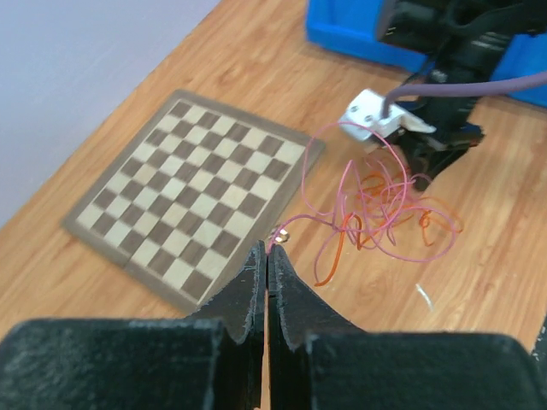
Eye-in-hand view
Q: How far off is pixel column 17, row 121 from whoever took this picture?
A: That's 541 millimeters.
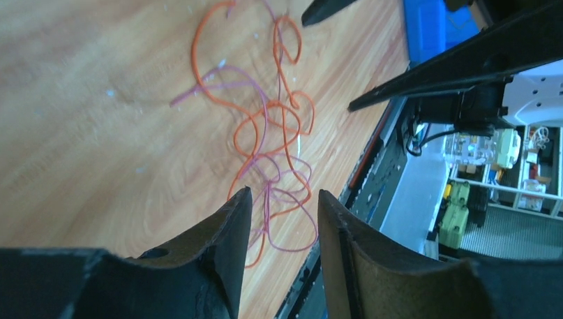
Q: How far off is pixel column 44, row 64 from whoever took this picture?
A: That's 118 millimeters.
